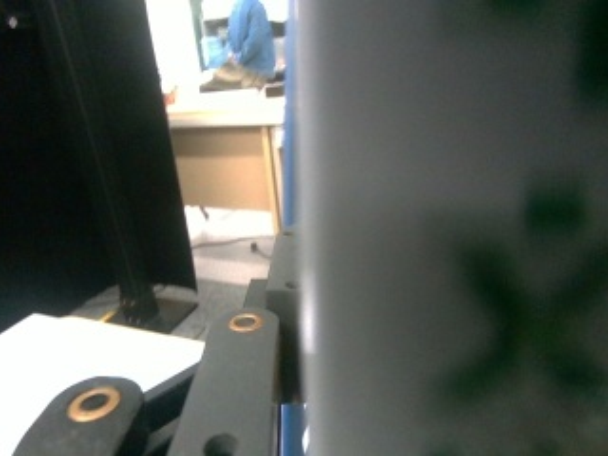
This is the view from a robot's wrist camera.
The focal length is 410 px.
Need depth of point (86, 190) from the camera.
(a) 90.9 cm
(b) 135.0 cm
b

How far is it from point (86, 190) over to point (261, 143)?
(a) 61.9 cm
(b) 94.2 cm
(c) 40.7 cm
a

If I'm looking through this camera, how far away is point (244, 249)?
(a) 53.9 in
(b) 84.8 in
b

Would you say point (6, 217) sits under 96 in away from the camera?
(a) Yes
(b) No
a

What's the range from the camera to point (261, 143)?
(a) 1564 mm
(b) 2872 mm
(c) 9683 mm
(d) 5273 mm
a

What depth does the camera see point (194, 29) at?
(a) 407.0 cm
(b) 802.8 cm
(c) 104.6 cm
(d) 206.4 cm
a

